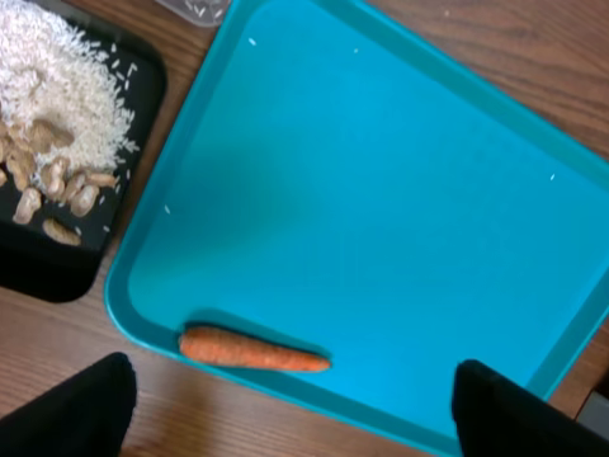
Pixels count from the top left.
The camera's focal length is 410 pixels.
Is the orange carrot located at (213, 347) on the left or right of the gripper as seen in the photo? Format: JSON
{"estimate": "left"}
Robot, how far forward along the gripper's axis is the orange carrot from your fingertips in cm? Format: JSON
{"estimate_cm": 18.0}
